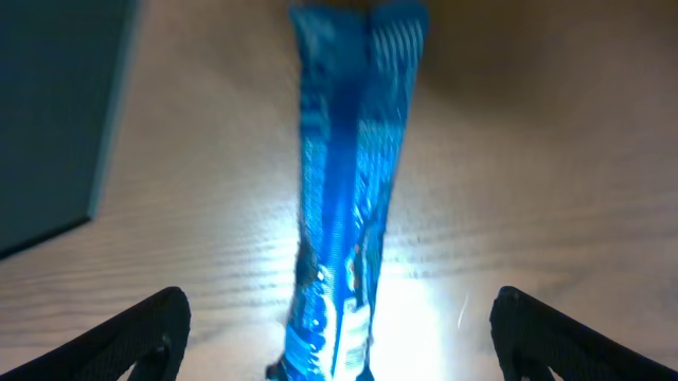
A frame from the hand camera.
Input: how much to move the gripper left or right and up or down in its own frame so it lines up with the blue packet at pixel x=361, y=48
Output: It's 1 cm right and 7 cm up in the gripper's frame.
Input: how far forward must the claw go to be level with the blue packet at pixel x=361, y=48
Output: Around 7 cm forward.
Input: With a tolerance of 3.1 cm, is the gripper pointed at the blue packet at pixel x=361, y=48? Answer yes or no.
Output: no
